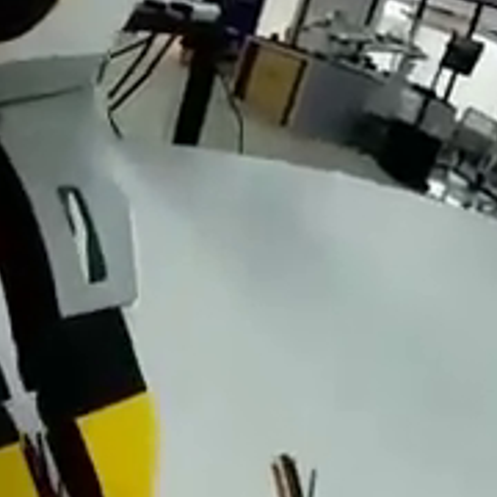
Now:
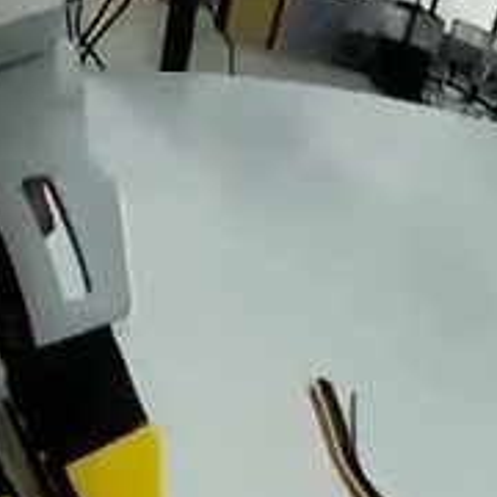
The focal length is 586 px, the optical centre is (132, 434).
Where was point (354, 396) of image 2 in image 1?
[314, 473]
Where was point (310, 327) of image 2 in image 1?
[288, 400]
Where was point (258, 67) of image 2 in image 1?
[267, 147]
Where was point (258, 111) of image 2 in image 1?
[259, 192]
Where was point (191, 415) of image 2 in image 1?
[161, 477]
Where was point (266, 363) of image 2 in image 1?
[235, 435]
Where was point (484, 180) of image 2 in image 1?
[471, 273]
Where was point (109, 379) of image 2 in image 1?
moved
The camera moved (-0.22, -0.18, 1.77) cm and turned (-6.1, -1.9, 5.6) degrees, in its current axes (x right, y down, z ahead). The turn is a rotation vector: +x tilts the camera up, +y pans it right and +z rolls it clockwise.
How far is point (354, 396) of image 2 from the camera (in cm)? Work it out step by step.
In image 1: (314, 473)
Lens distortion: too large to triangulate
Depth by eye ≈ 21.1 cm
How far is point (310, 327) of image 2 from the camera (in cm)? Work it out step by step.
In image 1: (288, 400)
Lens distortion: too large to triangulate
Depth by eye ≈ 23.6 cm
